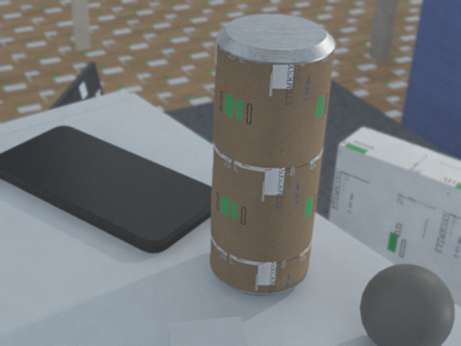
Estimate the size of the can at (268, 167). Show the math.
Actual span ≈ 13.8 cm
Edges: (262, 294), (276, 14)
Apparent span = √((276 − 262)² + (294 − 14)²) = 280 px
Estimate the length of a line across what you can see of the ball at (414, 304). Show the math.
Actual span ≈ 4.1 cm
Edges: (360, 304), (454, 304)
Apparent span = 454 − 360 = 94 px
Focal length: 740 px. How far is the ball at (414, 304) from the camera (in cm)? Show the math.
Depth = focal length × actual span ÷ apparent span = 740 × 4.1 ÷ 94 = 32.3 cm
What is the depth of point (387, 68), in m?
3.38
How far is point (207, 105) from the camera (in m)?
1.50
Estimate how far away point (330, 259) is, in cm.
40.7
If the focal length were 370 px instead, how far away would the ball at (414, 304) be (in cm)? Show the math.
Depth = focal length × actual span ÷ apparent span = 370 × 4.1 ÷ 94 = 16.1 cm
